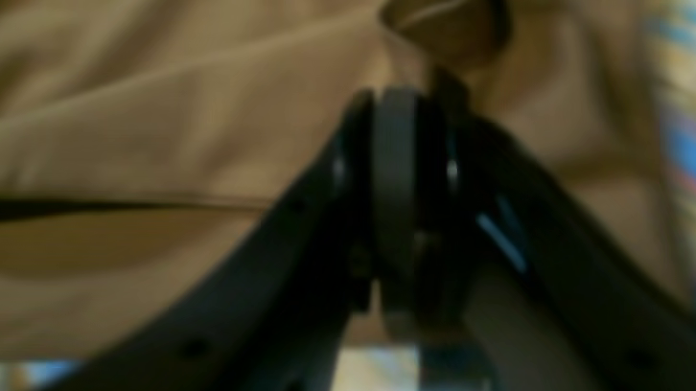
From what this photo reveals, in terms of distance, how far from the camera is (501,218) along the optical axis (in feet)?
0.265

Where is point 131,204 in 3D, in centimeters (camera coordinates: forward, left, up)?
(15.4, 5.9, -0.2)

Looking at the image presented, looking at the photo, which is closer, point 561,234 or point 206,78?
point 561,234

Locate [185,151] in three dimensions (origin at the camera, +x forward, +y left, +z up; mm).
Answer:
(147, 43, 12)

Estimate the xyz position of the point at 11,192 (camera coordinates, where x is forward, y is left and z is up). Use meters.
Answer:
(0.169, 0.098, 0.002)

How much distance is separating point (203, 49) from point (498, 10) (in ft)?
0.272

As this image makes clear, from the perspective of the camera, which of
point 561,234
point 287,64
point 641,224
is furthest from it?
point 287,64

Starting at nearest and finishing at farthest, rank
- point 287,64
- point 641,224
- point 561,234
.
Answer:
point 561,234, point 641,224, point 287,64

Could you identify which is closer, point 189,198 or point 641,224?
point 641,224

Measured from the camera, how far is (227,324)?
0.212 feet

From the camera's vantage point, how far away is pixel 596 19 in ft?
0.364

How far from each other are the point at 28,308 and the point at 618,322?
162 mm

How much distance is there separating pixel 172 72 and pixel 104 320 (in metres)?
0.071

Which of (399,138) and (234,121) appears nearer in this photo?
(399,138)

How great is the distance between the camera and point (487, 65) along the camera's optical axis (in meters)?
0.115

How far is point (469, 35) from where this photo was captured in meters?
0.115

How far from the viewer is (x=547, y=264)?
6.9 cm

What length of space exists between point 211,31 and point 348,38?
0.143 ft

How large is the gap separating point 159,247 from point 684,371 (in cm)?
13.0

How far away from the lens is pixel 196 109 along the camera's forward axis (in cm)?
14.6

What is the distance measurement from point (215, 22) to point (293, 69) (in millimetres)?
31

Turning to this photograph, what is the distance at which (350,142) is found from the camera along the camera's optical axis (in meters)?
0.093

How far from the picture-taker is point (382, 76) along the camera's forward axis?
127mm
